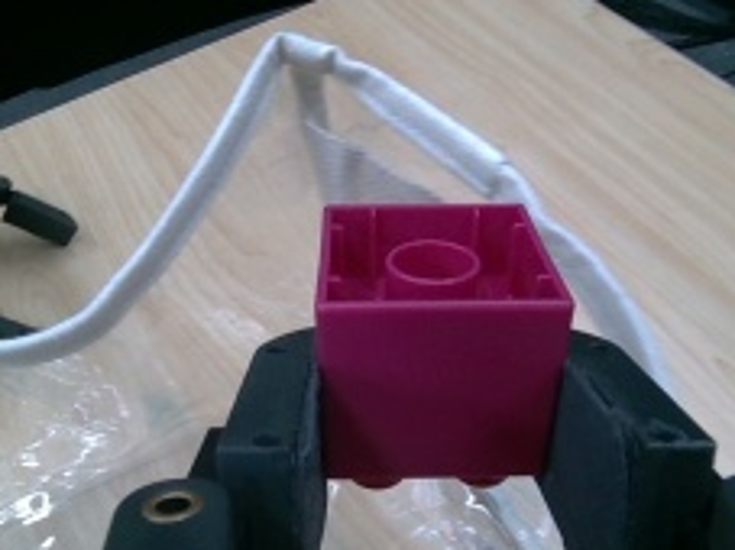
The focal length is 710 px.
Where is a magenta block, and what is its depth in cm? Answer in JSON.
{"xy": [448, 347], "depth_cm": 9.0}
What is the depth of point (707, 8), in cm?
156.4
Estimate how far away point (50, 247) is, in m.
0.44
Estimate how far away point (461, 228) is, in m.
0.11
